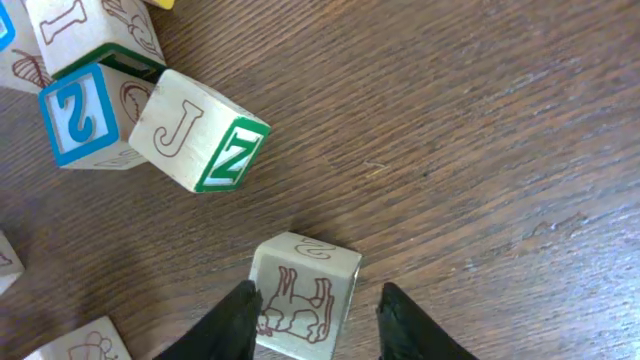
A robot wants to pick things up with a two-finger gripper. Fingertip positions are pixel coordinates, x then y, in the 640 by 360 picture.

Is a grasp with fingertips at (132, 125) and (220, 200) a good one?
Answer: No

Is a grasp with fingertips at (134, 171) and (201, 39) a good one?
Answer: No

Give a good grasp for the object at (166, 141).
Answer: [[183, 221], [245, 46]]

